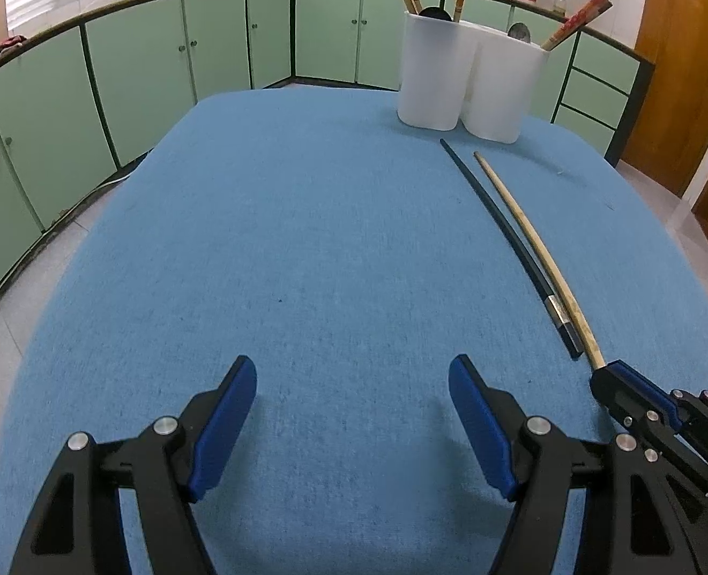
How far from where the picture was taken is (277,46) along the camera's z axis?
1594 mm

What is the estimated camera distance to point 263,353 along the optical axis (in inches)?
5.83

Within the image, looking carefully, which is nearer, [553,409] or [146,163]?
[553,409]

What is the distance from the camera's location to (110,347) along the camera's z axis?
0.14 m

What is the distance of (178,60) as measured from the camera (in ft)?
3.44

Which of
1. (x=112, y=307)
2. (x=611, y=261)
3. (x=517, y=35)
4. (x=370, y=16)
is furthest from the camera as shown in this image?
(x=370, y=16)

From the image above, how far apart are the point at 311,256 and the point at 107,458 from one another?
14.9cm

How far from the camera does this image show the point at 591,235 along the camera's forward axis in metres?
0.22

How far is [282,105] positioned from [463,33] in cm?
22.1

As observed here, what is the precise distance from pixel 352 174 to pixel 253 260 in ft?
0.36

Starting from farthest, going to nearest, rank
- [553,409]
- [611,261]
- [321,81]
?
[321,81], [611,261], [553,409]

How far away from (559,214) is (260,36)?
194.7 cm

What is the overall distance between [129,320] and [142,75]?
1.40 metres

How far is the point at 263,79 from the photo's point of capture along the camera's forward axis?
164.9 cm

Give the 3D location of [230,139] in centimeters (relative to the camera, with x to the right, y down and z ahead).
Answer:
(-12.1, -14.4, 28.4)

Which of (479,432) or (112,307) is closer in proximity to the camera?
(479,432)

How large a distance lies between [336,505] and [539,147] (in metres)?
0.40

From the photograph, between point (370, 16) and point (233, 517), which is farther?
point (370, 16)

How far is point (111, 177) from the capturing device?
3.465 ft

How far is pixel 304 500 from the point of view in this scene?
107 millimetres

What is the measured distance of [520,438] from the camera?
7.3 cm

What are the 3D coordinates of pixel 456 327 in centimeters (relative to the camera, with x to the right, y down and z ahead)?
(5.2, 2.0, 16.2)

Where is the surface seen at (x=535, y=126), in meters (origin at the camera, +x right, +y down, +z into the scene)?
(0.258, -0.226, 0.374)
